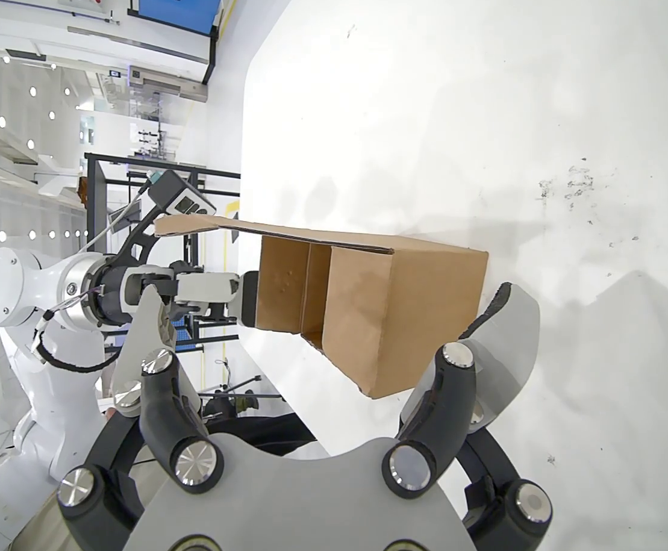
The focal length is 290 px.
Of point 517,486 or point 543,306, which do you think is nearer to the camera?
point 517,486

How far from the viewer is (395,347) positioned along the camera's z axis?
147 millimetres

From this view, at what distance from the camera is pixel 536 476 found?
154mm

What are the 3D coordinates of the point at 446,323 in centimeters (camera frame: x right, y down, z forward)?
(6.0, 2.7, 16.4)

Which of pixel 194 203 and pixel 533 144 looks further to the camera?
pixel 194 203

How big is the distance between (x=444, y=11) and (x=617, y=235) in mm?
185

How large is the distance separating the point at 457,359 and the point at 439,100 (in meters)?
0.193

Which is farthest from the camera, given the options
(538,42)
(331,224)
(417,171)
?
(331,224)

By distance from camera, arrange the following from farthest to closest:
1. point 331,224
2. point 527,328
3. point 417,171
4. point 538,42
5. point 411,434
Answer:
point 331,224, point 417,171, point 538,42, point 527,328, point 411,434

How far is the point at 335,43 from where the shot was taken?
30.4 cm

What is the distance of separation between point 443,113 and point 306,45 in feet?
0.883

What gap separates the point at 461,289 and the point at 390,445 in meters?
0.121

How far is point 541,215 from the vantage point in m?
0.152

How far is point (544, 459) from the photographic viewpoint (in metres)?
0.151

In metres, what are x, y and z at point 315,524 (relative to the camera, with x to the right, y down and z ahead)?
(-0.004, 0.044, 0.050)

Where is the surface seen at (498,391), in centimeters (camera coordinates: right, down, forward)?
(4.5, 3.2, 8.2)

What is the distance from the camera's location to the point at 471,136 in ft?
0.597

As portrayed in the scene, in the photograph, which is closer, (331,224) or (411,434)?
(411,434)

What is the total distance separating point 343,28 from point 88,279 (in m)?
0.353

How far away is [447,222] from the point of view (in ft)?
0.654

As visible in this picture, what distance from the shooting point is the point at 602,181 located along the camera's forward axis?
129 mm

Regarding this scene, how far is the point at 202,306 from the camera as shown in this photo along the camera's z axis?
0.223 meters

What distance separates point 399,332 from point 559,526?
132 mm
